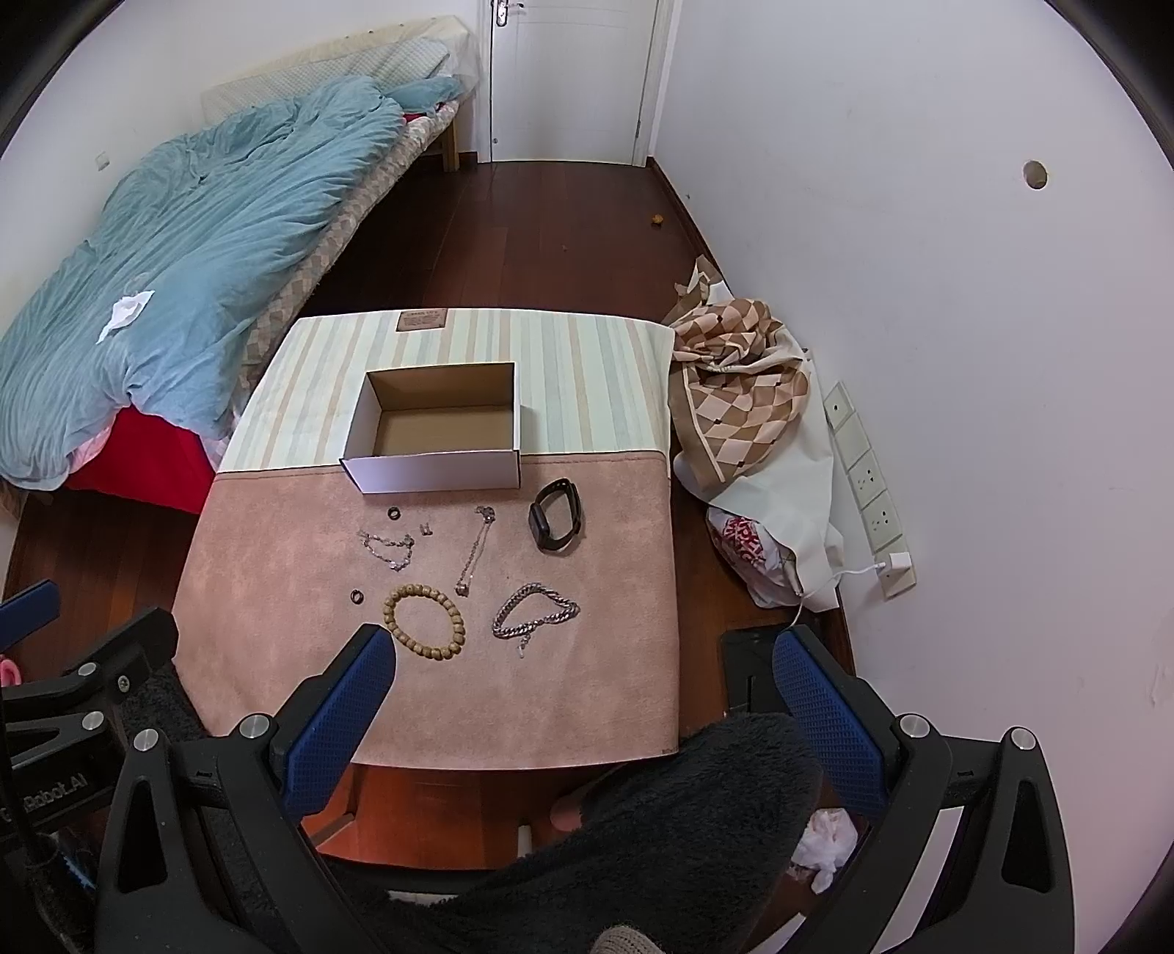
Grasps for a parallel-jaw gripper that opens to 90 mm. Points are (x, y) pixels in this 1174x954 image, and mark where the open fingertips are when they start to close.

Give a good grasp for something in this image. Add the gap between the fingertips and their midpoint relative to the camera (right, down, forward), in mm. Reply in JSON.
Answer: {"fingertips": [[340, 443], [382, 425]], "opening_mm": 52, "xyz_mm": [-240, -70, 445]}

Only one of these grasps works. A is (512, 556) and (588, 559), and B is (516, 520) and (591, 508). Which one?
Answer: B

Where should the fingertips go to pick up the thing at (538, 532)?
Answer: [[517, 514], [590, 519]]

